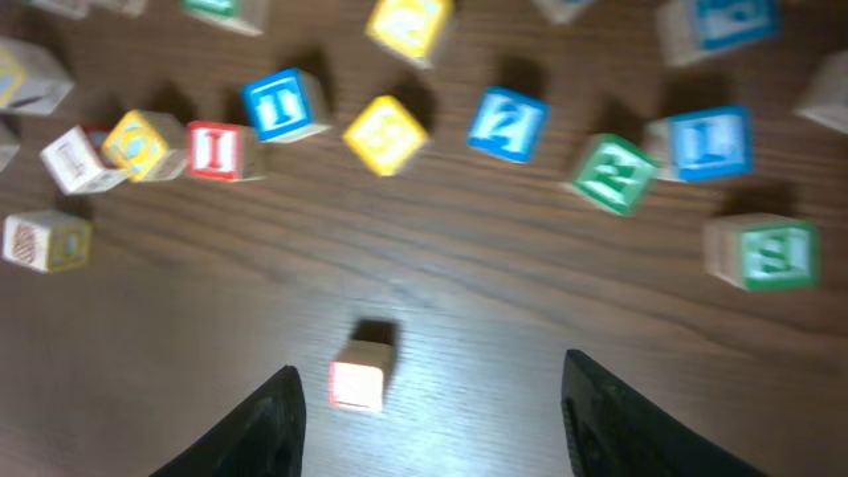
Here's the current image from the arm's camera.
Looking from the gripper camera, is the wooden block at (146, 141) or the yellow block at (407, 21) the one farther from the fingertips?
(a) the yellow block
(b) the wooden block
(b) the wooden block
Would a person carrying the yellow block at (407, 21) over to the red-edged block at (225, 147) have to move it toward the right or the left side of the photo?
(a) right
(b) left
(b) left
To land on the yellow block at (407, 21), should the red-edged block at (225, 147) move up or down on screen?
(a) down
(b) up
(b) up
